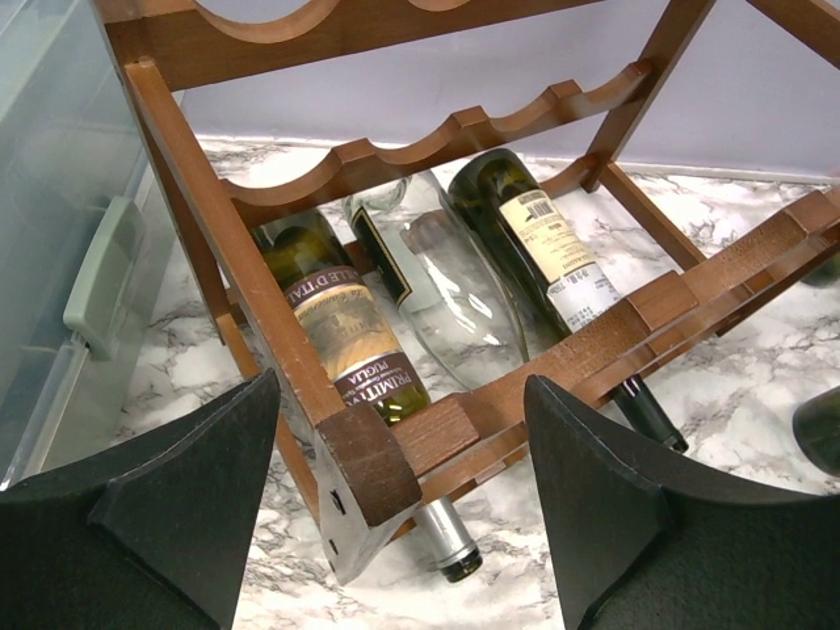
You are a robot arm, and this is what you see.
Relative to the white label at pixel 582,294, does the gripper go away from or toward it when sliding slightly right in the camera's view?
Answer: toward
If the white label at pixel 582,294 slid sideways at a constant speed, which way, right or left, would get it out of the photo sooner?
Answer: right
